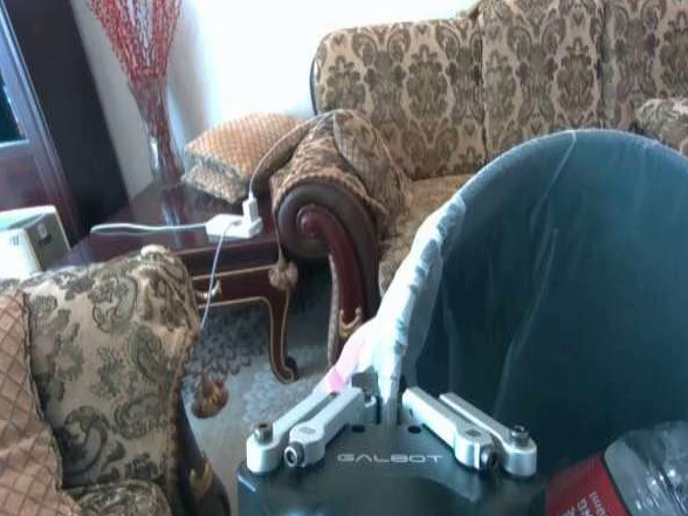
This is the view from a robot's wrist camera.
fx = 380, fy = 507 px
- nearest pick (the surface at x=375, y=76, the bin at x=587, y=287): The bin at x=587, y=287.
- depth reading for the red label at x=590, y=501: 214 mm.
- depth to the surface at x=662, y=255: 203 mm.
- the surface at x=356, y=263 depth: 1175 mm.
- deeper object, the surface at x=671, y=367 vs the surface at x=486, y=432: The surface at x=671, y=367.
- the surface at x=458, y=153 depth from viewpoint: 1588 mm.
- the surface at x=218, y=71 depth from viewpoint: 1847 mm.
